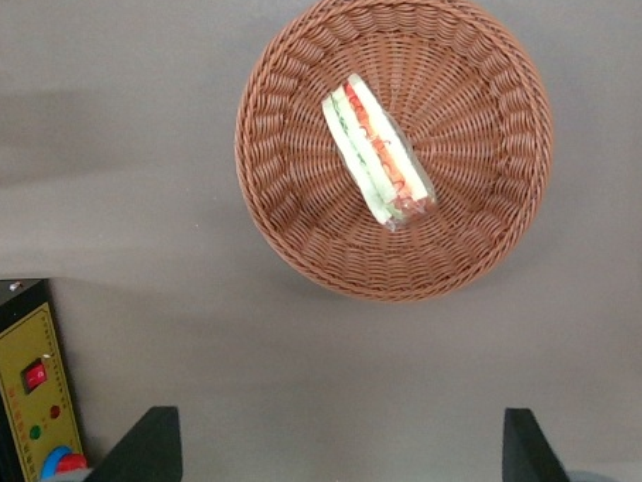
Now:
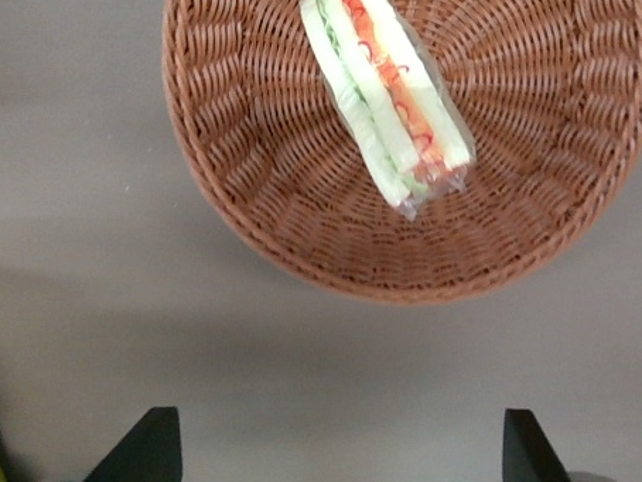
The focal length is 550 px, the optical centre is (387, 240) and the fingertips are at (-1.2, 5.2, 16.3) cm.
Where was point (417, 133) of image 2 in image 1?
[396, 180]
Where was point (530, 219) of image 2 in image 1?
[477, 242]
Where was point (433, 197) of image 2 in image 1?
[406, 218]
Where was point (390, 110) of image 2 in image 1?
[379, 167]
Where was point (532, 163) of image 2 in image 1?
[478, 204]
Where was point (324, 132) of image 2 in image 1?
[336, 184]
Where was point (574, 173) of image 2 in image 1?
[504, 209]
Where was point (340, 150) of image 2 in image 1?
[346, 197]
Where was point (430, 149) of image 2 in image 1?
[403, 189]
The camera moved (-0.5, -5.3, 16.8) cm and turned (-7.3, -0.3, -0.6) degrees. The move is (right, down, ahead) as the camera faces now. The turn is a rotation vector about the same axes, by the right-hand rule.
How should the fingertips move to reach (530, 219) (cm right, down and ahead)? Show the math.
Match in image 1: (477, 242)
Lens distortion: small
With the camera's turn undone = (477, 242) rotated by (7.3, 0.3, 0.6) degrees = (481, 173)
Shift in x = 481 - 530 = -49 px
Pixels from centre = 481 - 387 = 94 px
Depth = (focal length * move right - pixels from centre * move ahead) / shift = (550 * (-0.5) - 94 * 16.8) / (-49) = (-275 - 1579.2) / (-49) = -1854.2 / (-49) = 37.8 cm
Right of the camera = (x - centre x) * depth / focal length = (530 - 387) * 37.8 / 550 = 9.8 cm
Down from the camera = (y - centre y) * depth / focal length = (219 - 240) * 37.8 / 550 = -1.4 cm
Offset = (right, down, depth) - fingertips = (9.8, -1.4, 37.8) - (-1.2, 5.2, 16.3) = (11.0, -6.6, 21.5) cm
Would the fingertips close on that exact spot? no
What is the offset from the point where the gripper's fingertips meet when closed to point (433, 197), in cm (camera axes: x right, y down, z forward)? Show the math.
Match in image 1: (406, 218)
Lens distortion: small
With the camera's turn undone = (406, 218) rotated by (7.3, 0.3, 0.6) degrees = (410, 147)
Shift in y = 147 - 197 = -50 px
Pixels from centre = 147 - 240 = -93 px
Depth = (focal length * move down - pixels from centre * move ahead) / shift = (550 * (-5.3) - (-93) * 16.8) / (-50) = (-2915 - (-1562.4)) / (-50) = -1352.6 / (-50) = 27.1 cm
Right of the camera = (x - centre x) * depth / focal length = (433 - 387) * 27.1 / 550 = 2.3 cm
Down from the camera = (y - centre y) * depth / focal length = (197 - 240) * 27.1 / 550 = -2.1 cm
Offset = (right, down, depth) - fingertips = (2.3, -2.1, 27.1) - (-1.2, 5.2, 16.3) = (3.5, -7.3, 10.8) cm
Would the fingertips close on that exact spot? no
